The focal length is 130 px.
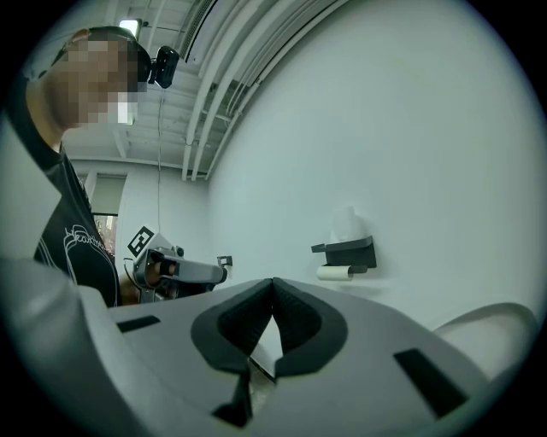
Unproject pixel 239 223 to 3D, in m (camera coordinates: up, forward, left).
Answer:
(-0.062, 1.062, 0.285)

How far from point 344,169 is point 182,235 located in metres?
2.357

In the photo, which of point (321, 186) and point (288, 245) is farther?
point (288, 245)

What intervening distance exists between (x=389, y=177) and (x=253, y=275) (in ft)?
2.957

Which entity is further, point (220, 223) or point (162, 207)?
point (162, 207)

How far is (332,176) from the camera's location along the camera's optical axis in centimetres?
44.1

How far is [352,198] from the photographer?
1.247ft

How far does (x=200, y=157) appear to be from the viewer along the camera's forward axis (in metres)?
1.554

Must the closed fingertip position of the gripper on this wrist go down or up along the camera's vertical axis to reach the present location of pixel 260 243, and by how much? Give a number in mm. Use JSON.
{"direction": "down", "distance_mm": 121}

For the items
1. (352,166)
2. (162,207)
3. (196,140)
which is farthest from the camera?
(162,207)

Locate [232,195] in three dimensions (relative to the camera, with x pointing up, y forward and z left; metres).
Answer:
(0.205, 1.226, 0.400)

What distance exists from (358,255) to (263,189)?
626 millimetres

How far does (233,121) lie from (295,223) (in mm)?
1329

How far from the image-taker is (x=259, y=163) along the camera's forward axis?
86.3cm

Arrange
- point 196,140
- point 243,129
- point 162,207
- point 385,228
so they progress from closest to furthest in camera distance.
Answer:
point 385,228 < point 243,129 < point 196,140 < point 162,207

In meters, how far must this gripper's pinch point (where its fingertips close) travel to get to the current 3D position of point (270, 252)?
0.618

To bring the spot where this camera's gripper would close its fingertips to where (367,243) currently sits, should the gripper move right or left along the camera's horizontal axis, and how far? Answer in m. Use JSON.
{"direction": "right", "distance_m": 0.236}

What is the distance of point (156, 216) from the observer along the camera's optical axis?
68.60 inches

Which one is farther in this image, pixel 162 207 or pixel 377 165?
pixel 162 207

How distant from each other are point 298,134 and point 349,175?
357mm

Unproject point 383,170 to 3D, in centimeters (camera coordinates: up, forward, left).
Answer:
(13.5, 30.2, -32.3)

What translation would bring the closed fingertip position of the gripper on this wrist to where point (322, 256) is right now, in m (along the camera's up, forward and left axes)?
(-0.100, 0.348, -0.190)

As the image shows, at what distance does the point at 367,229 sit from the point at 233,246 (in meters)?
1.064

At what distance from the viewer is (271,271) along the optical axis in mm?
691

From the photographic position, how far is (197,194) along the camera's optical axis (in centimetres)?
225.2

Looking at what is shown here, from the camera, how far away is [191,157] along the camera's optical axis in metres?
1.706

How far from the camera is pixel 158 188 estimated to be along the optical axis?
6.169ft
